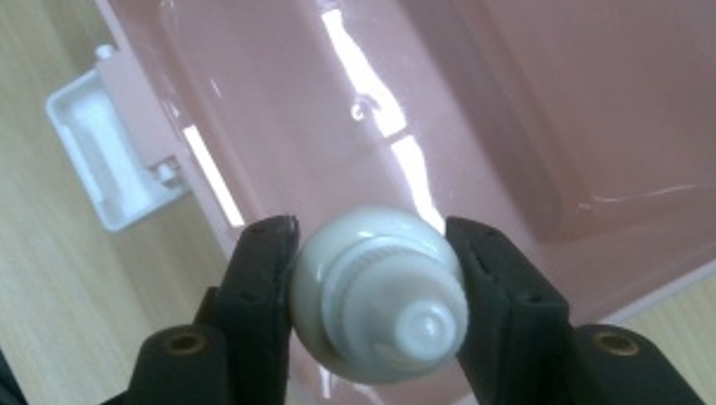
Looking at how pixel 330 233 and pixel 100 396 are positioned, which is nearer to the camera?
pixel 330 233

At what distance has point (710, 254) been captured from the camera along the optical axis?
150 mm

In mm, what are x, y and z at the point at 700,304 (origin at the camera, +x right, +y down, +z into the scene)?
(178, 53, 278)

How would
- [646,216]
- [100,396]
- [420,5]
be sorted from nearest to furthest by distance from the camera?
[646,216] < [100,396] < [420,5]

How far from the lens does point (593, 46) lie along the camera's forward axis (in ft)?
0.680

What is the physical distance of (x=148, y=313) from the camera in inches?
9.83

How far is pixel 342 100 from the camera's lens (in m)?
0.267

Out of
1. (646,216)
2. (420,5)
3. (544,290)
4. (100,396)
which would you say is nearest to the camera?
(544,290)

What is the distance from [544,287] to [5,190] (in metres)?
0.267

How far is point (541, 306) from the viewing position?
0.073 meters

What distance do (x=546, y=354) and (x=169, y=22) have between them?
0.833 ft

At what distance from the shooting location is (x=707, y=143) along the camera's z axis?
17.6 centimetres

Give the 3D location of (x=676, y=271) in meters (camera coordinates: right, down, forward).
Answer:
(0.090, 0.020, 0.152)

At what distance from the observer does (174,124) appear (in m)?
0.139

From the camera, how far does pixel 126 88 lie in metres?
0.133

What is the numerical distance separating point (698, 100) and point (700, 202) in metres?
0.035

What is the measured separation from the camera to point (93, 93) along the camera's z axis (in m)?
0.148

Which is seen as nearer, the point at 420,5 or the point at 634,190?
the point at 634,190

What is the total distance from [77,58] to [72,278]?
11.3 cm

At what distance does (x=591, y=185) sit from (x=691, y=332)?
0.104 meters

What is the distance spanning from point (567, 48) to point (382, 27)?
9.4 centimetres

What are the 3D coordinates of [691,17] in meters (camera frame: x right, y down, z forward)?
(0.100, -0.056, 0.165)

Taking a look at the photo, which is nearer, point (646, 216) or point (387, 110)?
point (646, 216)
